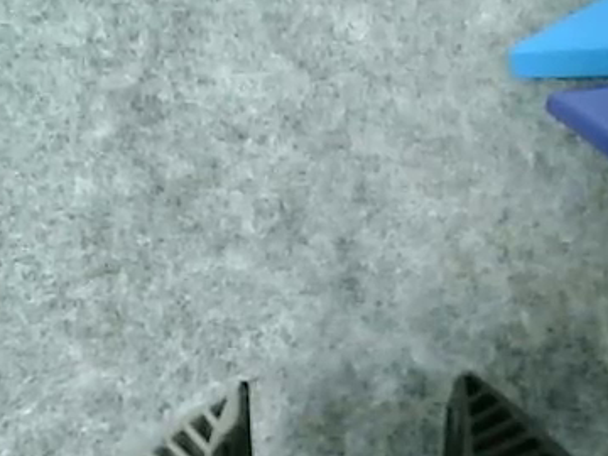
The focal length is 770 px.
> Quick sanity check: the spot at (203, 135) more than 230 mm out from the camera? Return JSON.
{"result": false}
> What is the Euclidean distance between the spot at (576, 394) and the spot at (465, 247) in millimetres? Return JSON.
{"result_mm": 35}
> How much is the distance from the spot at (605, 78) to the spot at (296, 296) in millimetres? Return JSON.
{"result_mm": 73}
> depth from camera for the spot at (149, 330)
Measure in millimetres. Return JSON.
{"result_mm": 159}
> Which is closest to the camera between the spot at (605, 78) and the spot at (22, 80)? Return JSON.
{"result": "spot at (605, 78)"}
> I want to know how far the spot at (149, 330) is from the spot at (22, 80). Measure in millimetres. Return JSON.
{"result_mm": 62}
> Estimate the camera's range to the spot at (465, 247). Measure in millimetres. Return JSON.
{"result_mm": 152}
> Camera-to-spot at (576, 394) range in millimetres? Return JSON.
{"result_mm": 145}
